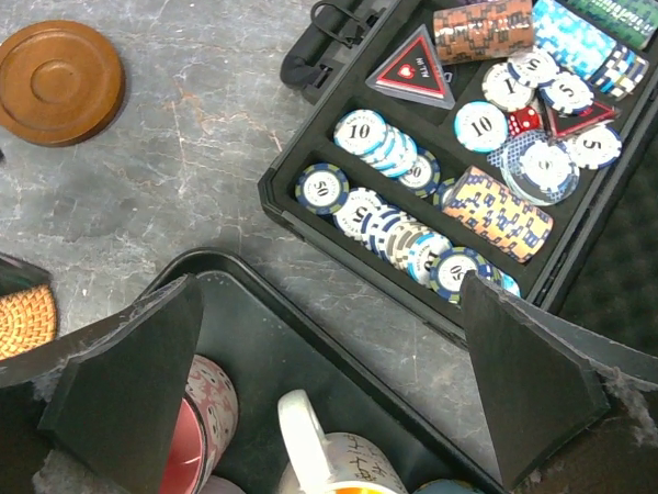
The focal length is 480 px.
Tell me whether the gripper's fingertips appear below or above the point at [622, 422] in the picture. above
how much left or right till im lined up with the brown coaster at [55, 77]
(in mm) 232mm left
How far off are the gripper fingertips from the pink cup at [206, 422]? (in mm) 149mm
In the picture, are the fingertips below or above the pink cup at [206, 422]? above
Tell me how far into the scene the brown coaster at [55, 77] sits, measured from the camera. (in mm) 392mm
